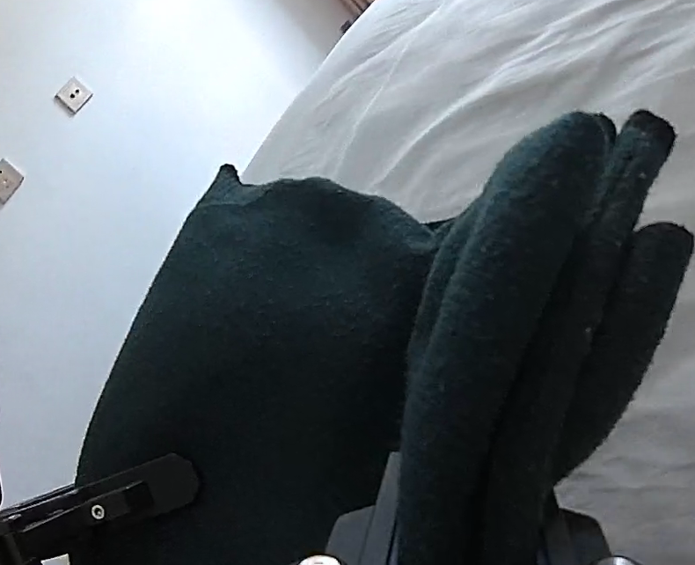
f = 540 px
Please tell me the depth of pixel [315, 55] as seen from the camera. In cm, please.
214.2 cm

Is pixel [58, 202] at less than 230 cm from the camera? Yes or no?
yes

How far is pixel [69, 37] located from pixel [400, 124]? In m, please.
1.373 m

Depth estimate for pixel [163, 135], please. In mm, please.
1582 mm

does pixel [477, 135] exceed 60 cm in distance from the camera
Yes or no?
no

